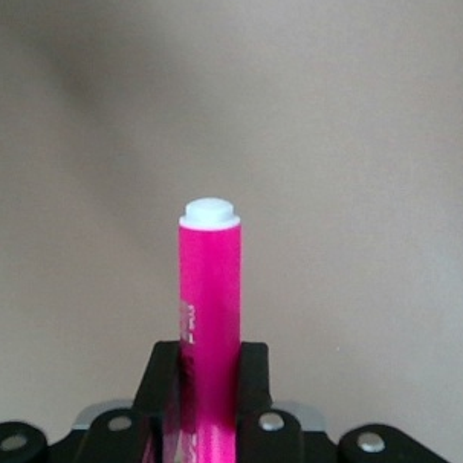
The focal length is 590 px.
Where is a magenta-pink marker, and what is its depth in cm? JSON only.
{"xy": [208, 223], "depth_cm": 13.6}
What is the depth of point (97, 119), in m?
0.384
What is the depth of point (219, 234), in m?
0.135
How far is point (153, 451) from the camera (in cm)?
12.5
